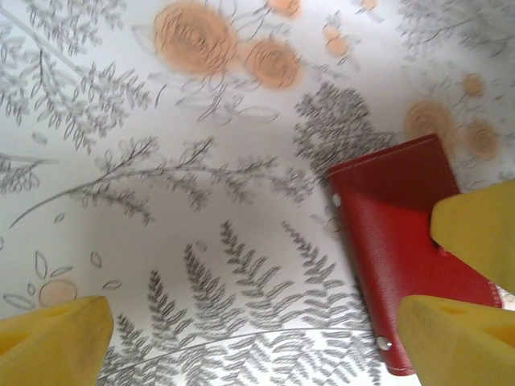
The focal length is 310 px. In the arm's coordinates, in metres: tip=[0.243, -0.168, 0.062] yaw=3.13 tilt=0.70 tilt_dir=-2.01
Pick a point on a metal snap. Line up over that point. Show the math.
Metal snap: at (384, 343)
Spot straight below the gripper: (228, 288)
Gap right in the picture ≈ 0.074 m
Gap up in the picture ≈ -0.028 m
Picture right, in the arm's axes = (cos(yaw), sin(yaw)) = (cos(3.13), sin(3.13)) = (-1.000, 0.012)
Picture up, in the arm's axes = (-sin(yaw), cos(yaw)) = (-0.012, -1.000)
Move = gap right × picture right + gap up × picture up = 0.074 × (-1.000, 0.012) + (-0.028) × (-0.012, -1.000) = (-0.074, 0.029) m
New position = tip + move = (0.243, -0.168) + (-0.074, 0.029) = (0.169, -0.139) m
Distance to move = √((-0.074)² + 0.029²) = 0.079 m
Lined up before the move (within 0.02 m)? 0.079 ≥ 0.02, so no
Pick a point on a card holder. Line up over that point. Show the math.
Card holder: at (393, 233)
Spot straight below the gripper: (228, 288)
Gap right in the picture ≈ 0.077 m
Gap up in the picture ≈ 0.024 m
Picture right, in the arm's axes = (cos(yaw), sin(yaw)) = (cos(3.13), sin(3.13)) = (-1.000, 0.012)
Picture up, in the arm's axes = (-sin(yaw), cos(yaw)) = (-0.012, -1.000)
Move = gap right × picture right + gap up × picture up = 0.077 × (-1.000, 0.012) + 0.024 × (-0.012, -1.000) = (-0.077, -0.023) m
New position = tip + move = (0.243, -0.168) + (-0.077, -0.023) = (0.166, -0.191) m
Distance to move = √((-0.077)² + (-0.023)²) = 0.080 m
Lined up before the move (within 0.02 m)? 0.080 ≥ 0.02, so no
